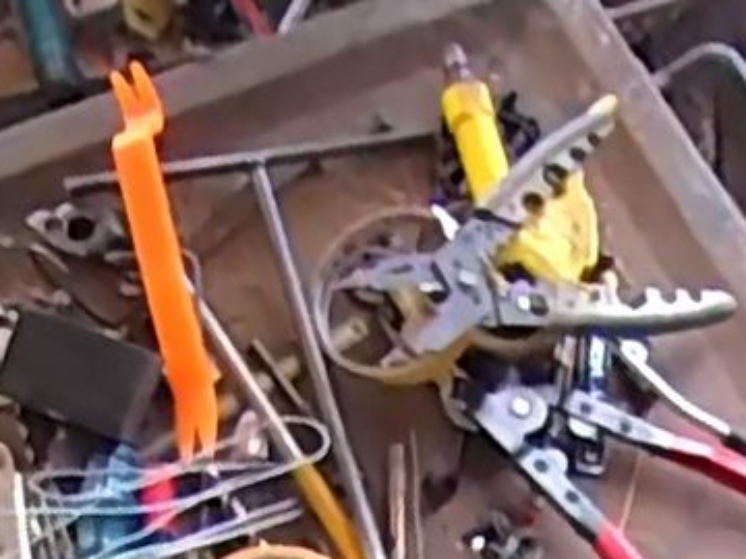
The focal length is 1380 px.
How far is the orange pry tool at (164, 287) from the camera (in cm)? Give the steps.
Opposite edges: (124, 68), (204, 455)
Real size across the view ≈ 18.5 cm
Size in pixels = √((204 - 124)² + (455 - 68)²) = 395 px
Depth = focal length × real size / size in pixels = 1380 × 18.5 / 395 = 64.6 cm
